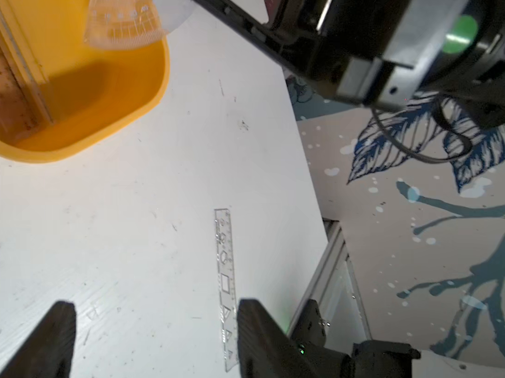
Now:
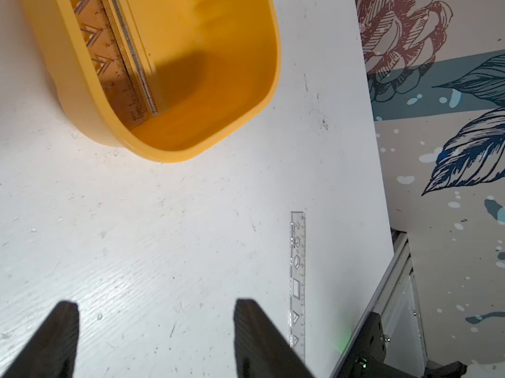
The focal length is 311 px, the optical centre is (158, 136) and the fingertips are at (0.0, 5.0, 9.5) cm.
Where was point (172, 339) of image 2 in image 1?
[87, 347]
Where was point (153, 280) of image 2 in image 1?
[61, 289]
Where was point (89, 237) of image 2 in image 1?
out of view
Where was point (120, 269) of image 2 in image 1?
[20, 281]
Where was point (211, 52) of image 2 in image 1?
[111, 61]
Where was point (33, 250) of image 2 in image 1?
out of view
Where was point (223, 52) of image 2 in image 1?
[121, 61]
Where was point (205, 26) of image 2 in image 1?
[104, 38]
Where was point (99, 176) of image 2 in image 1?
out of view
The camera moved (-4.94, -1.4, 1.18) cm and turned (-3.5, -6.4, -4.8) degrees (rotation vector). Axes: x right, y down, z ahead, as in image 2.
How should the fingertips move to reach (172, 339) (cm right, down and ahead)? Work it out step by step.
In image 1: (87, 347)
Lens distortion: small
With the camera's turn undone = (87, 347) rotated by (3.5, 6.4, 4.8) degrees = (109, 311)
Disparity in x = 109 - 172 = -63 px
Pixels from centre = 109 - 158 = -49 px
Depth = (focal length * move right - pixels from centre * move ahead) / disparity = (311 * (-4.94) - (-49) * 1.18) / (-63) = (-1536.34 - (-57.82)) / (-63) = -1478.52 / (-63) = 23.5 cm
Right of the camera ~ 1.1 cm
Down from the camera ~ 14.4 cm
From the fingertips = (right, down, depth) - fingertips = (1.1, 14.4, 23.5) - (0.0, 5.0, 9.5) = (1.1, 9.4, 14.0) cm
Would closing now pinch that exact spot? no
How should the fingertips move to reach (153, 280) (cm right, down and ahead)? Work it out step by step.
In image 1: (61, 289)
Lens distortion: small
With the camera's turn undone = (61, 289) rotated by (3.5, 6.4, 4.8) degrees = (89, 255)
Disparity in x = 89 - 153 = -64 px
Pixels from centre = 89 - 158 = -69 px
Depth = (focal length * move right - pixels from centre * move ahead) / disparity = (311 * (-4.94) - (-69) * 1.18) / (-64) = (-1536.34 - (-81.42)) / (-64) = -1454.92 / (-64) = 22.7 cm
Right of the camera ~ -0.3 cm
Down from the camera ~ 10.0 cm
From the fingertips = (right, down, depth) - fingertips = (-0.3, 10.0, 22.7) - (0.0, 5.0, 9.5) = (-0.3, 5.0, 13.2) cm
Would closing now pinch that exact spot? no
